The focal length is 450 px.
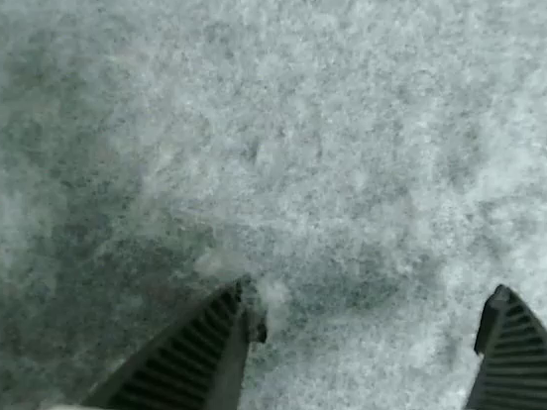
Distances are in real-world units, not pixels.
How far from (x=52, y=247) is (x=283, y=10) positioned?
10.6cm

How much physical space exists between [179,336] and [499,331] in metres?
0.070

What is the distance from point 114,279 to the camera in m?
0.140

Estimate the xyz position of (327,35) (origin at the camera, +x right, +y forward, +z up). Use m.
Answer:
(0.018, 0.146, 0.056)

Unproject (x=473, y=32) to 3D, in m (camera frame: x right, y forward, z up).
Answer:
(0.067, 0.146, 0.058)

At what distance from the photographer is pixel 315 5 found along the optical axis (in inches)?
5.82

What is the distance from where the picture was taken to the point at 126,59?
0.149 m

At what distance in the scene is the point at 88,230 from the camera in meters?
0.142

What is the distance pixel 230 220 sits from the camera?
14.1 centimetres

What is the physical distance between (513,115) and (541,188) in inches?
0.99

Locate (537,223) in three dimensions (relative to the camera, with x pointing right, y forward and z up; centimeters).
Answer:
(8.3, 13.7, -0.6)

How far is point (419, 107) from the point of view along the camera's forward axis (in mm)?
143

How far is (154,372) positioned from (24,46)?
0.122m

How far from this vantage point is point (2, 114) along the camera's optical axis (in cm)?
14.8

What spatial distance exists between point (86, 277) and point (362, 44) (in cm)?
11.4

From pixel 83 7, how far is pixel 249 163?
0.077 m

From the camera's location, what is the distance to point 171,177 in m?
0.143

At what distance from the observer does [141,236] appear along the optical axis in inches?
5.57
